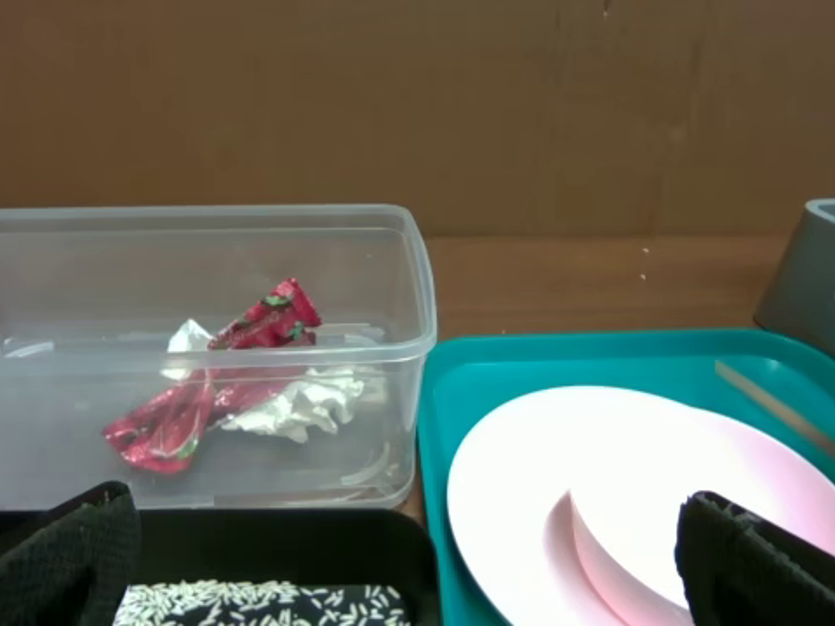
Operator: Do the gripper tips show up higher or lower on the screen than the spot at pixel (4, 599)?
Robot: higher
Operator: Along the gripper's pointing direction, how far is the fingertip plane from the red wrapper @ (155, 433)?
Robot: 14.4 cm
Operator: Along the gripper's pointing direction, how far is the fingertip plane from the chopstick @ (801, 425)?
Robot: 22.3 cm
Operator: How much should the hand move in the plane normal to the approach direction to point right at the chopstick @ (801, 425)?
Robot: right by 25.2 cm, down by 15.1 cm
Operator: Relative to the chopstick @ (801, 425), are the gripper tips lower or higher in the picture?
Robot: lower
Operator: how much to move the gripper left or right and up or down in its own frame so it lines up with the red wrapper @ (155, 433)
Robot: left by 12.1 cm, down by 9.7 cm
